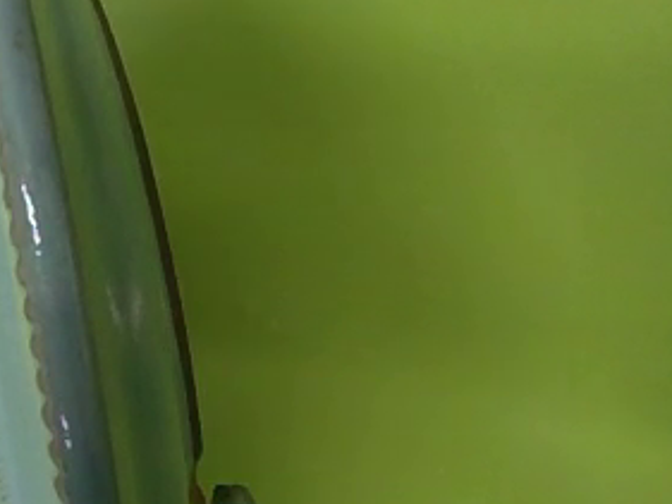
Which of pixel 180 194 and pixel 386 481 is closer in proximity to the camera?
pixel 386 481

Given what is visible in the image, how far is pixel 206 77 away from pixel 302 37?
26mm

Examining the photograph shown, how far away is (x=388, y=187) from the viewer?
0.208 meters

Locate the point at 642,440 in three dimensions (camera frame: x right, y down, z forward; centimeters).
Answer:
(5.1, 3.2, 18.0)

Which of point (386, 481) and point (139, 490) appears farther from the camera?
point (386, 481)

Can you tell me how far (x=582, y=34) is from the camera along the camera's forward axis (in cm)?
18.7

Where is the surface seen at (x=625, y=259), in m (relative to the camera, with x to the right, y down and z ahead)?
(0.048, 0.002, 0.182)

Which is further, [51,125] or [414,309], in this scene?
[414,309]

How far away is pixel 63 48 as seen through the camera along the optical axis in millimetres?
98

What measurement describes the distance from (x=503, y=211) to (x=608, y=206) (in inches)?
0.75

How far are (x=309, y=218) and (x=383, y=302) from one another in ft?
0.081

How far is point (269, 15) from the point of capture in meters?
0.225

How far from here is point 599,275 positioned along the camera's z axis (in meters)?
0.185

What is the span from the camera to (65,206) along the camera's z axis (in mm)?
88

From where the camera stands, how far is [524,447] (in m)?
0.191

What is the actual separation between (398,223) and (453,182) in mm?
14

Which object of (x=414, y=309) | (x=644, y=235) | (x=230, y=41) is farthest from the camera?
(x=230, y=41)

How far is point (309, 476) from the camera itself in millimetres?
217

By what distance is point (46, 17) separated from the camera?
9.5cm

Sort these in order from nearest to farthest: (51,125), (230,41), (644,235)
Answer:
(51,125) < (644,235) < (230,41)

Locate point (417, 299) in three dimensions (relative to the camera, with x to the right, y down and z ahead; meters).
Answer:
(0.015, 0.010, 0.204)
